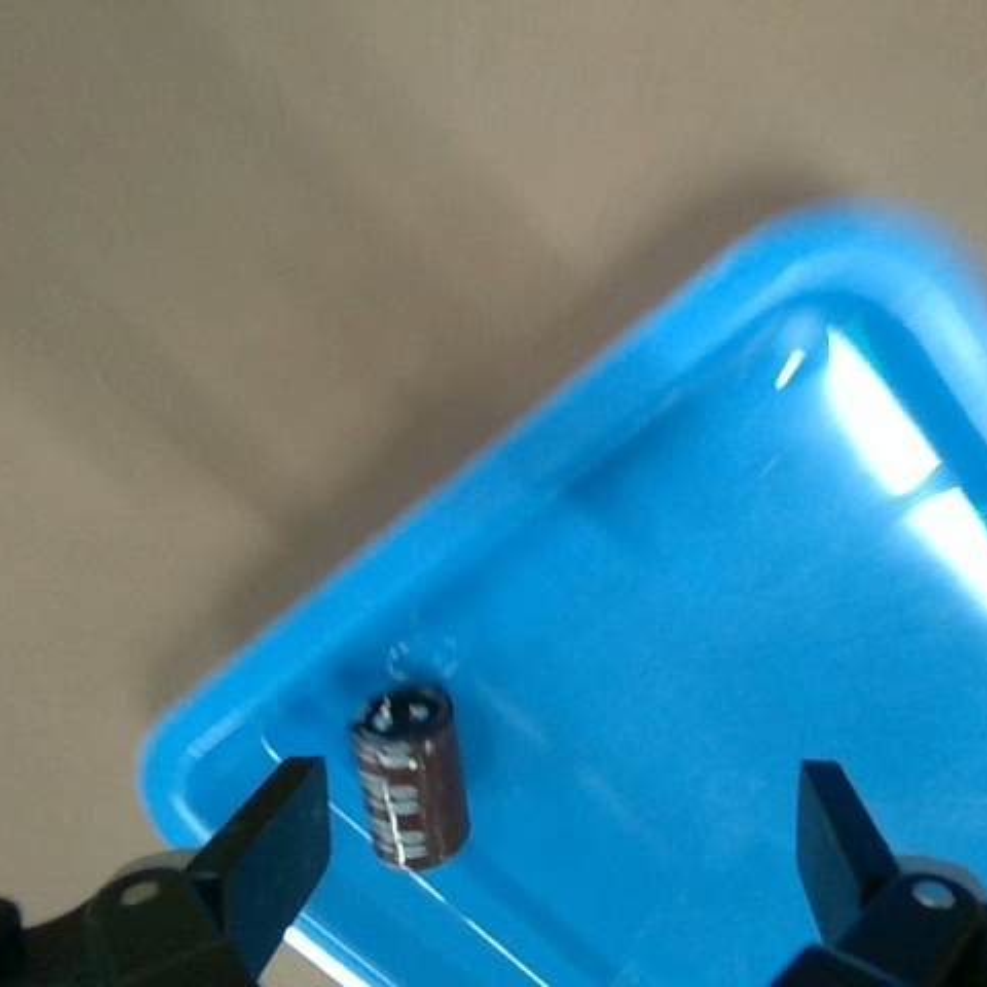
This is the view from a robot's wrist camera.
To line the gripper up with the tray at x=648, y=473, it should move 20 millimeters right and 65 millimeters up.
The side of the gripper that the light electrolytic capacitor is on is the left.
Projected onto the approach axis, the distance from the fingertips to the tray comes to 56 millimeters.
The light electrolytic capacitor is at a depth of 207 millimeters.
